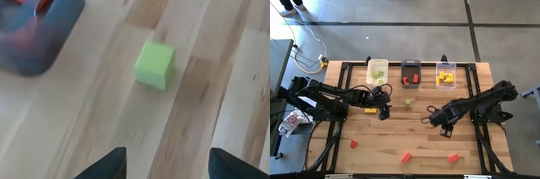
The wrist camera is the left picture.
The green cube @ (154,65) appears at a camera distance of 234 mm.
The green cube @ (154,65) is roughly 32 mm across.
